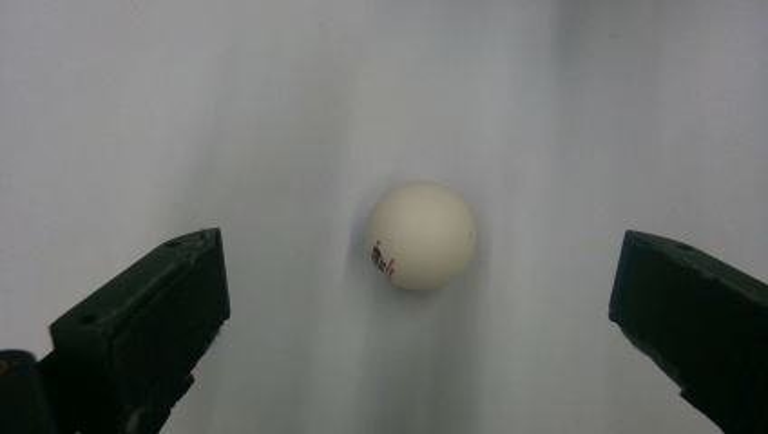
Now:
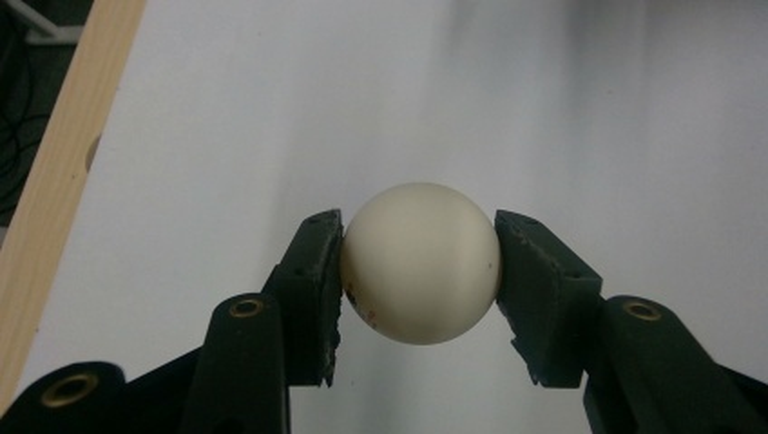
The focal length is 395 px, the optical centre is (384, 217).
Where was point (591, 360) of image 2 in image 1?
on the gripper
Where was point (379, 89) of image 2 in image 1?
[303, 21]
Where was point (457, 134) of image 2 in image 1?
[409, 86]
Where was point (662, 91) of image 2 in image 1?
[676, 36]
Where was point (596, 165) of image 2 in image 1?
[593, 132]
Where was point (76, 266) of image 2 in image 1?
out of view
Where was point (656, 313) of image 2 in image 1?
on the gripper
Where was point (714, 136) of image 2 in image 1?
[742, 97]
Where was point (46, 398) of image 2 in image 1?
on the gripper
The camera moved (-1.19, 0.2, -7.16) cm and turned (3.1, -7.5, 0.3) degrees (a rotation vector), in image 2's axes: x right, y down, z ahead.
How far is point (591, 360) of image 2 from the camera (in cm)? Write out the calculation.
Match in image 1: it moves with the camera, so can't triangulate
Depth ~ 6.7 cm
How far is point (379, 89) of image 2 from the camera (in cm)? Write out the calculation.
Match in image 1: (303, 21)
Lens distortion: small
Without the rotation = (303, 21) rotated by (-3.1, 7.5, -0.3) degrees = (356, 50)
Shift in y = 50 - 89 = -39 px
Pixels from centre = 50 - 217 = -167 px
Depth = (focal length * move down - pixels from centre * move ahead) / shift = (395 * 0.2 - (-167) * (-7.16)) / (-39) = (79 - 1195.72) / (-39) = -1116.72 / (-39) = 28.6 cm
